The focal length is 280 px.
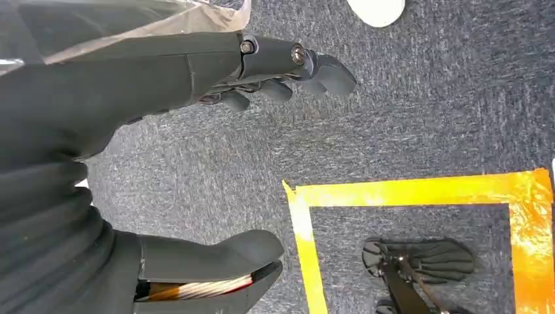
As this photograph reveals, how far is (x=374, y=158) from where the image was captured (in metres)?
0.655

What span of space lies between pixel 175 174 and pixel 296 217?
52.5cm

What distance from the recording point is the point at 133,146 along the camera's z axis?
1.170 m

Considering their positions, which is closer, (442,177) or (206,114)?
(442,177)

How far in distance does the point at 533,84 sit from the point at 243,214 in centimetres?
77.5

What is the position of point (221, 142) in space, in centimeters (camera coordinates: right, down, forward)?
(-19.5, -5.3, 90.0)

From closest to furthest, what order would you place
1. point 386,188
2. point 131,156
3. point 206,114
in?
1. point 386,188
2. point 206,114
3. point 131,156

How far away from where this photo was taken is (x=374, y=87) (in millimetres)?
622

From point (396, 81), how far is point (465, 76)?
125 millimetres

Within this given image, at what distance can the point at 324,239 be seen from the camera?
77.2 centimetres

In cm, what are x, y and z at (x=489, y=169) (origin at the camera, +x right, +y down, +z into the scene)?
(40.5, 2.0, 54.4)

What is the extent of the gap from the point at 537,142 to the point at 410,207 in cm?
25.9

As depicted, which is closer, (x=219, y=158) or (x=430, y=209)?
(x=430, y=209)

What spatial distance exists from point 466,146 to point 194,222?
0.901 metres

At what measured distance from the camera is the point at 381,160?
64.7 centimetres

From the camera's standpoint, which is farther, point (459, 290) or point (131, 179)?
point (131, 179)

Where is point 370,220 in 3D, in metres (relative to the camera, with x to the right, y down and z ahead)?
(0.218, 0.153, 0.691)

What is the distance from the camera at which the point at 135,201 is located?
124.2 centimetres

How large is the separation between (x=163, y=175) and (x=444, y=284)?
98.5 centimetres

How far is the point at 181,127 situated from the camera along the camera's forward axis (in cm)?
98.8

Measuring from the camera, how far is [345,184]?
70.5cm

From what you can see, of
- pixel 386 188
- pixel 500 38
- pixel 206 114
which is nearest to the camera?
pixel 500 38

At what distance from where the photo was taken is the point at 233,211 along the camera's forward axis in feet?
3.078
